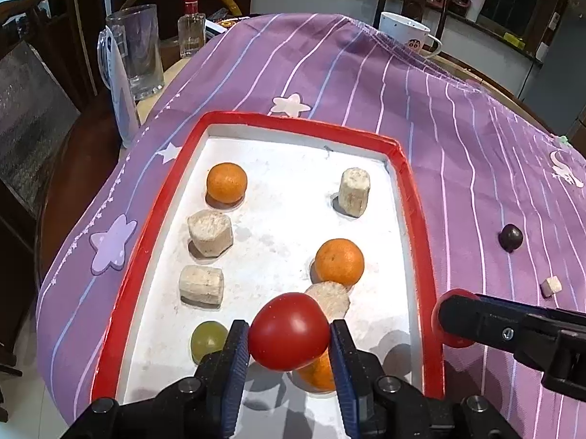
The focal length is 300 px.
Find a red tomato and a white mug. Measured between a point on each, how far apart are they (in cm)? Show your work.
Red tomato: pixel (289, 332), depth ≈ 10.6 cm
White mug: pixel (406, 30), depth ≈ 40.0 cm
Offset across the image ≈ 48.9 cm
Depth offset = 40.0 - 10.6 = 29.4 cm
Total distance = √(offset across the image² + depth offset²) = √(48.9² + 29.4²) = 57.1 cm
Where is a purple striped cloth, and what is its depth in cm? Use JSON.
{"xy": [484, 167], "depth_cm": 32.9}
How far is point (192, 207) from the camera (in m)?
0.237
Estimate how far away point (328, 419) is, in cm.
16.4
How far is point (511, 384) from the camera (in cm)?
18.2
